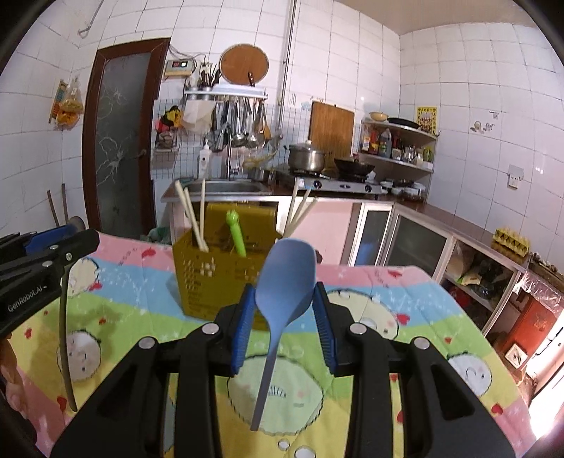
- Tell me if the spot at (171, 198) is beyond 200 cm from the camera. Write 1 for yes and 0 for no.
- 0
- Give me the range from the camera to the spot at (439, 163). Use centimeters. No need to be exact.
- 154 cm
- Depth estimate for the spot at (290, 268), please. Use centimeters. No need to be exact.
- 12 cm
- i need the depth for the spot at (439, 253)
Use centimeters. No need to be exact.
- 113 cm
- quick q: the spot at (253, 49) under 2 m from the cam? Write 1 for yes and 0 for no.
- 1
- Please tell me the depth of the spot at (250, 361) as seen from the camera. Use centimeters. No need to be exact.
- 25 cm
